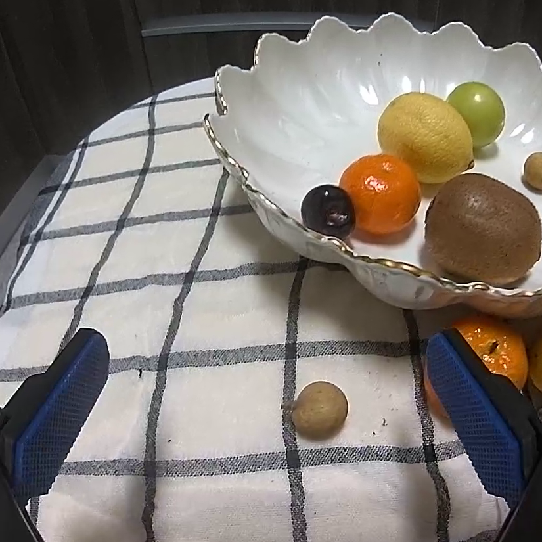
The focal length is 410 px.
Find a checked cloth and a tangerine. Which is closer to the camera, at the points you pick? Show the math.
Checked cloth: at (186, 509), depth ≈ 13.1 cm
Tangerine: at (383, 189), depth ≈ 20.4 cm
Depths: 13.1 < 20.4
Answer: checked cloth
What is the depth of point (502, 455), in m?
0.06
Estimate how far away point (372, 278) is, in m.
0.15
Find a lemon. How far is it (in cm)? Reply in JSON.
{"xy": [420, 129], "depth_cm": 22.1}
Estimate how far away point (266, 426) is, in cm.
15.9
